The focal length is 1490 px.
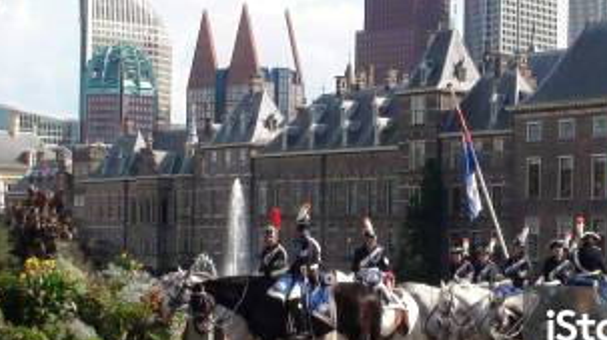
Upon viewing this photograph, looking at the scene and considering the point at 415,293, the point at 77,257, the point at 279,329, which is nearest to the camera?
the point at 279,329

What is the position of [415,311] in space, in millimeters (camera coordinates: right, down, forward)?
(2031, 2562, 26936)

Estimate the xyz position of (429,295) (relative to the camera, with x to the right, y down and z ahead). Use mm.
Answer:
(2378, 2362, 28016)

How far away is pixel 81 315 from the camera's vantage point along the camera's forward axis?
30993 millimetres

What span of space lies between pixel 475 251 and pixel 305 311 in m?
9.33

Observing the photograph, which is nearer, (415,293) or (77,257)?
(415,293)

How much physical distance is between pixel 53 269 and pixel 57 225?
273 cm

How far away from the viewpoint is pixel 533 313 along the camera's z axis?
16.1 m

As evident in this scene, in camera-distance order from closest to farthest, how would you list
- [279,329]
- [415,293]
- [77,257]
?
1. [279,329]
2. [415,293]
3. [77,257]

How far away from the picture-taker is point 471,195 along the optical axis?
38415 millimetres

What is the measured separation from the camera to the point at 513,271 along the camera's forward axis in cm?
2756

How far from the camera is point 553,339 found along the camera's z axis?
42.0 ft

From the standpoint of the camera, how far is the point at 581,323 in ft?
40.9

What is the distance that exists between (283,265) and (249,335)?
1.41 metres

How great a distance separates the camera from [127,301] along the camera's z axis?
31.3 metres

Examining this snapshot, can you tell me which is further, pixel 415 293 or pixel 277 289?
pixel 415 293

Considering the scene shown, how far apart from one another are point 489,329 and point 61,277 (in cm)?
877

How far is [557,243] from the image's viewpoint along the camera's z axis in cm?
2181

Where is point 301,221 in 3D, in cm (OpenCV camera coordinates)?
(-3, 82, 2410)

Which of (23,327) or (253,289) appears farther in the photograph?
(23,327)

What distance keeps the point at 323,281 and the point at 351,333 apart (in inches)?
39.3

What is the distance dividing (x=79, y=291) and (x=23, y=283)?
1096 mm

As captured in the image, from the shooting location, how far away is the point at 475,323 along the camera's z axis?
27142 millimetres
